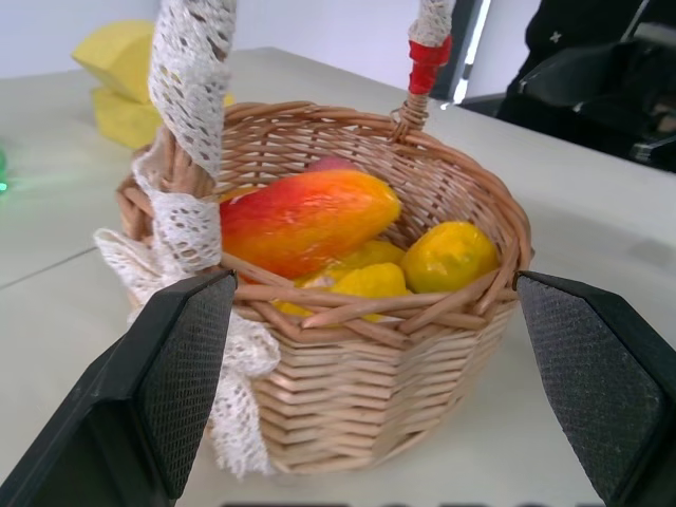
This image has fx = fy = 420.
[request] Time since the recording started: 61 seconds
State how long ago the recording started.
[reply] 61 seconds ago
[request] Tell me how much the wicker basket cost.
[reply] Can't tell from the photo.
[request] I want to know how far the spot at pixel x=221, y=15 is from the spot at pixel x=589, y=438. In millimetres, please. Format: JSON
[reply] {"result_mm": 116}
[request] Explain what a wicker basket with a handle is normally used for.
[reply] It is normally used for holding and carrying things.
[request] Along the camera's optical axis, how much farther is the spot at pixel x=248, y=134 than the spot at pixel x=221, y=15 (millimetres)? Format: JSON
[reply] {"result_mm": 165}
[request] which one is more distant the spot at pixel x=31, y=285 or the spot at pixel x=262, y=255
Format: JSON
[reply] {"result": "spot at pixel x=31, y=285"}
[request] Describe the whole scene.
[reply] A wicker basket holding red and yellow fruit-like items stands on a pale surface, with white lace wrapped around its handle. Two dark gripper fingers reach in from the sides. Yellow blocks sit behind it on the left, and something black is in the background on the right.
